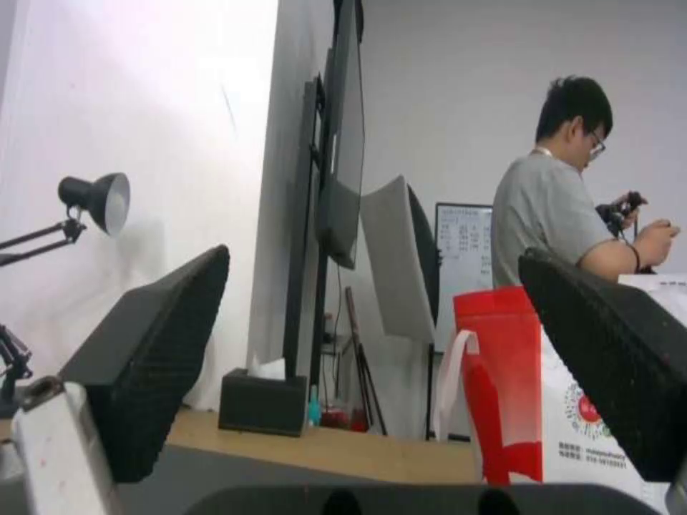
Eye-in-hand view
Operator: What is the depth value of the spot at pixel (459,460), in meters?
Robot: 0.826
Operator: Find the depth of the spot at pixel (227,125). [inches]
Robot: 40.1
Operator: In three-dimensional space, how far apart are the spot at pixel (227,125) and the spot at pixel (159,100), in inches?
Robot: 9.2
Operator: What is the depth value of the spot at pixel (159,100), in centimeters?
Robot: 104.8
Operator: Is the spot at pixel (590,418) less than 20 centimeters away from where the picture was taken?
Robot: no
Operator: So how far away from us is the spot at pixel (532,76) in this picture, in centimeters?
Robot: 309.7
